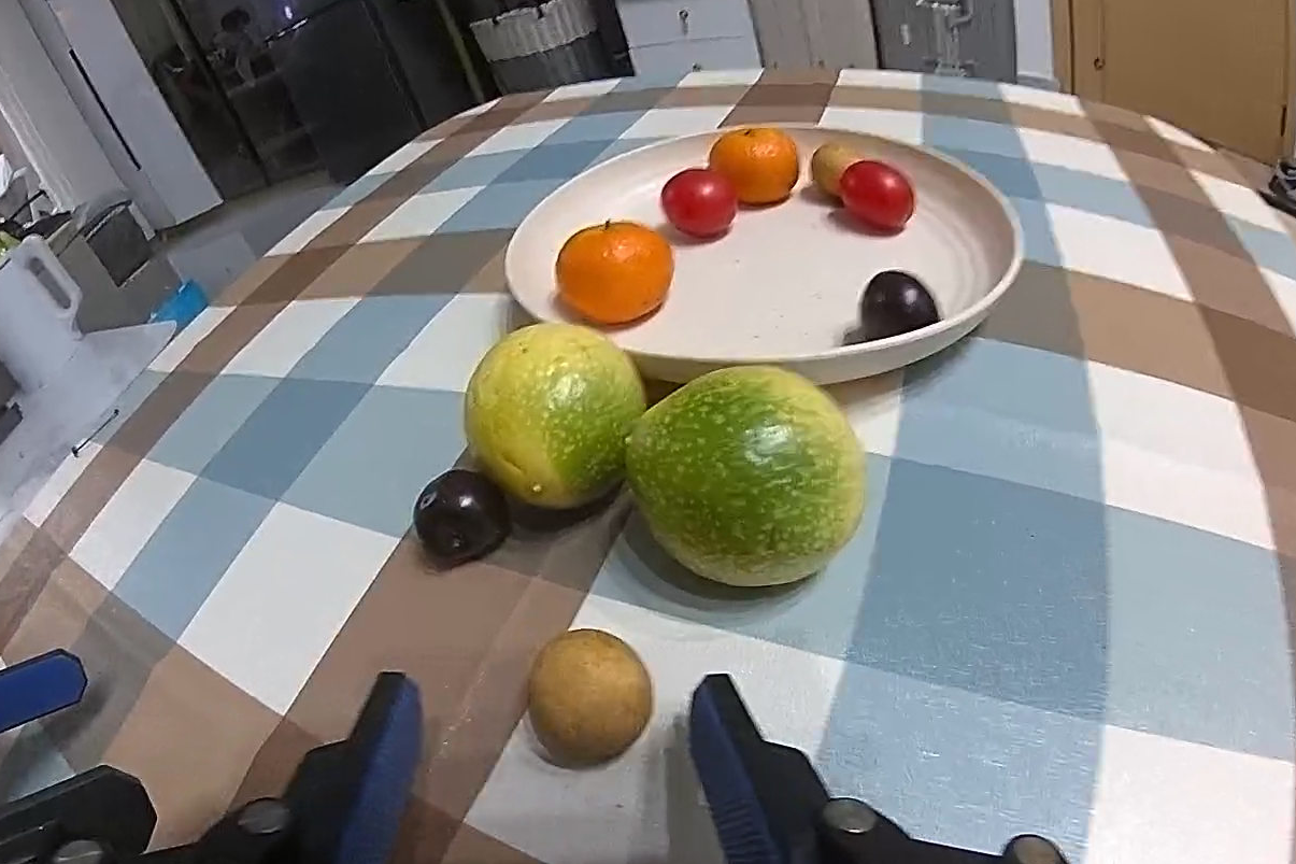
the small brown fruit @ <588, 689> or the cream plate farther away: the cream plate
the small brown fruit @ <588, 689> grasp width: 25 millimetres
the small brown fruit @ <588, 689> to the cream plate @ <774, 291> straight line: 169 millimetres
